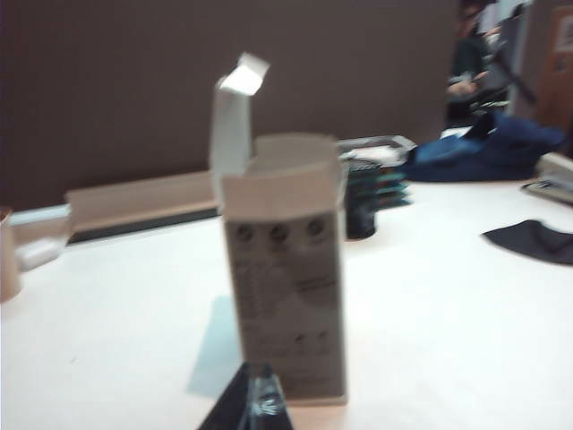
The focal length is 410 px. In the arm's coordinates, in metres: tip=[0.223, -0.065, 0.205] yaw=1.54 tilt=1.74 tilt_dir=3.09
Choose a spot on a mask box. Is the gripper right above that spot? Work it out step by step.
Mask box: at (285, 295)
Where the gripper would land: below the image
Gap right in the image ≈ -0.005 m
Gap up in the image ≈ 0.167 m
Image right, in the arm's axes = (cos(yaw), sin(yaw)) = (cos(1.54), sin(1.54)) = (0.031, 1.000)
Image up, in the arm's axes = (-sin(yaw), cos(yaw)) = (-1.000, 0.031)
Move = gap right * image right + gap up * image up = -0.005 * (0.031, 1.000) + 0.167 * (-1.000, 0.031) = (-0.167, 0.000) m
New position = tip + move = (0.223, -0.065) + (-0.167, 0.000) = (0.056, -0.065) m
Length of the move = sqrt((-0.167)^2 + 0.000^2) = 0.167 m
Lined up (within 0.02 m)? 0.167 >= 0.02, so no
